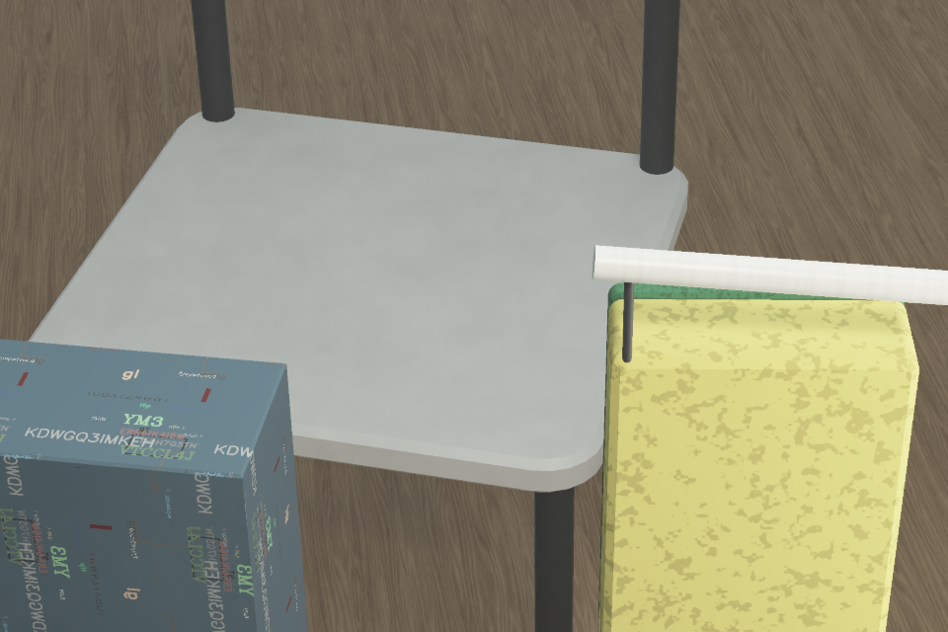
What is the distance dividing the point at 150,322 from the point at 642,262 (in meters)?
1.22

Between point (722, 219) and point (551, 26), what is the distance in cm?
51.4

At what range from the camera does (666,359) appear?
523mm

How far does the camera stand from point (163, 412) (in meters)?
0.63

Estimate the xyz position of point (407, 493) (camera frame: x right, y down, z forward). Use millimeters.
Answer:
(-66, 175, 2246)

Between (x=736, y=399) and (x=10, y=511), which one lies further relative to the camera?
(x=10, y=511)

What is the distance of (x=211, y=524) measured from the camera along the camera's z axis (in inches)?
24.41

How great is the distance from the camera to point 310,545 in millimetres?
2184

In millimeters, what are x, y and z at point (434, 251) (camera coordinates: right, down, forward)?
(-31, -50, 1767)

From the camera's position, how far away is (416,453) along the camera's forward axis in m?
1.57

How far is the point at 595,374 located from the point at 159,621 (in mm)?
1005

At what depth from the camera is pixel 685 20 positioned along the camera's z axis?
3040 mm

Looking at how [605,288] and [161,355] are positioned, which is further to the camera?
[605,288]

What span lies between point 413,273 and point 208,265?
15.9 cm

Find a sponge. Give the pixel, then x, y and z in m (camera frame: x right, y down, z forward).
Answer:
[752,461], at (0.066, 0.034, 0.538)

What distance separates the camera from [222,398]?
636mm

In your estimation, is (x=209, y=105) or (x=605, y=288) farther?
(x=209, y=105)

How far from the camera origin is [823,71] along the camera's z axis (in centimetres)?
292.1
